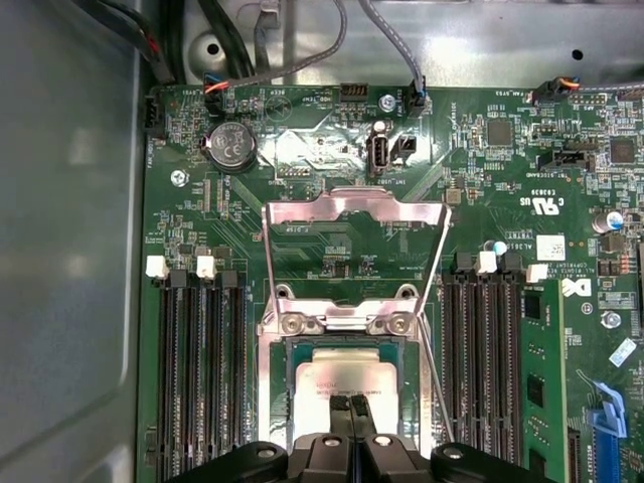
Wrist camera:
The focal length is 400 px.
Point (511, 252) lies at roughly 7.1 in from the camera.
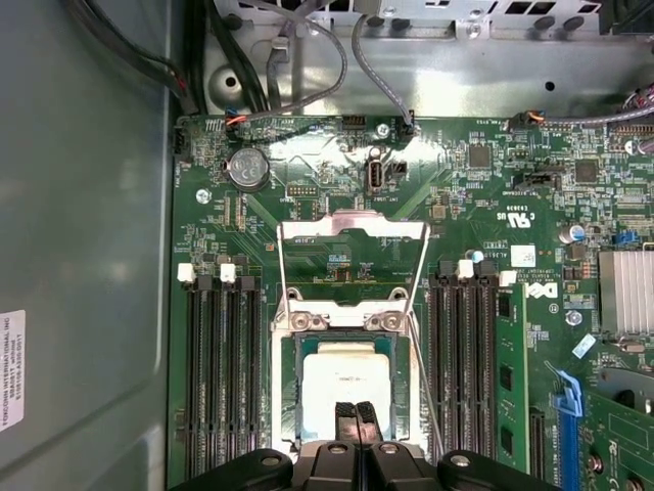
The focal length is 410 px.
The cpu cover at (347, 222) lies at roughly 6.2 in from the camera.
